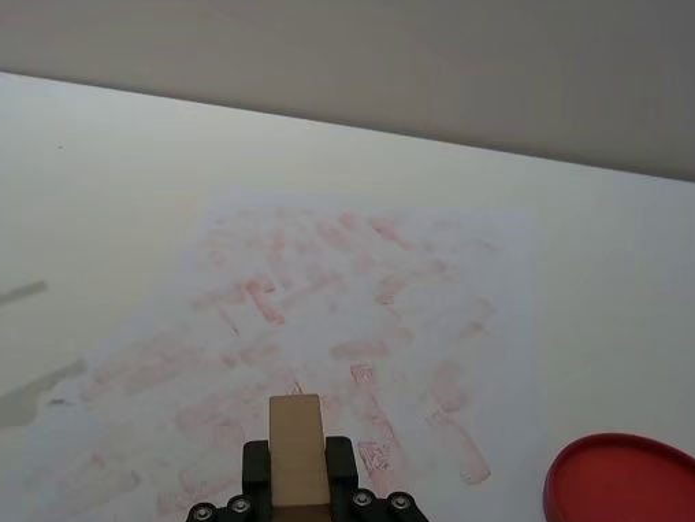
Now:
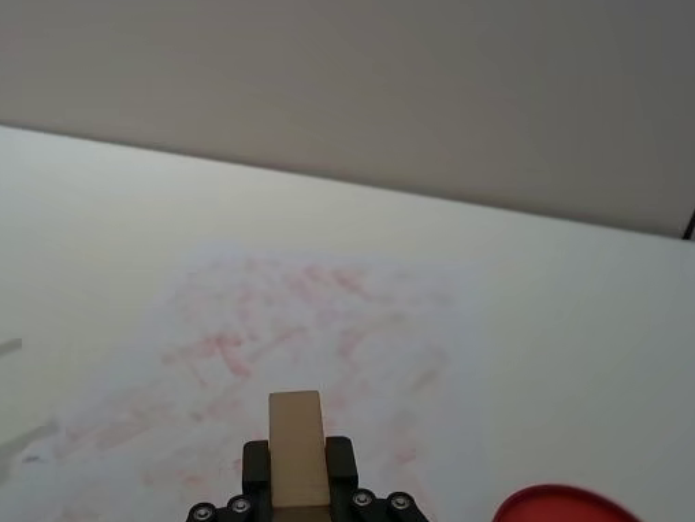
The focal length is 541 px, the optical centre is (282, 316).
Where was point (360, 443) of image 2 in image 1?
[403, 391]
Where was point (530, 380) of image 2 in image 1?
[584, 331]
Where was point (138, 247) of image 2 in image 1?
[164, 194]
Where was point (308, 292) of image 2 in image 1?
[343, 240]
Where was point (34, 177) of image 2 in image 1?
[55, 126]
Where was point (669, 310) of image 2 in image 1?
out of view
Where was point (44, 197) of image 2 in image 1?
[65, 146]
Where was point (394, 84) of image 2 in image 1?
[437, 22]
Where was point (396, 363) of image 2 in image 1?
[439, 312]
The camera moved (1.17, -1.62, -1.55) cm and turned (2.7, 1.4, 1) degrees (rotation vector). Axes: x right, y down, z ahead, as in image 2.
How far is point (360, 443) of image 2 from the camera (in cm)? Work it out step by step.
Same point in image 1: (403, 391)
Lens distortion: small
Corrected for the turn = (403, 391) rotated by (-2.7, -1.4, -1) degrees = (392, 415)
Disparity in x = 392 - 360 = 32 px
Pixels from centre = 392 - 282 = 110 px
Depth = (focal length · move right - pixels from centre · move ahead) / disparity = (541 · 1.17 - 110 · (-1.55)) / 32 = (632.97 - (-170.5)) / 32 = 803.47 / 32 = 25.1 cm
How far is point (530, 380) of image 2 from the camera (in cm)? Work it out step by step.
Same point in image 1: (584, 331)
Lens distortion: small
Corrected for the turn = (584, 331) rotated by (-2.7, -1.4, -1) degrees = (568, 351)
Disparity in x = 568 - 530 = 38 px
Pixels from centre = 568 - 282 = 286 px
Depth = (focal length · move right - pixels from centre · move ahead) / disparity = (541 · 1.17 - 286 · (-1.55)) / 38 = (632.97 - (-443.3)) / 38 = 1076.27 / 38 = 28.3 cm
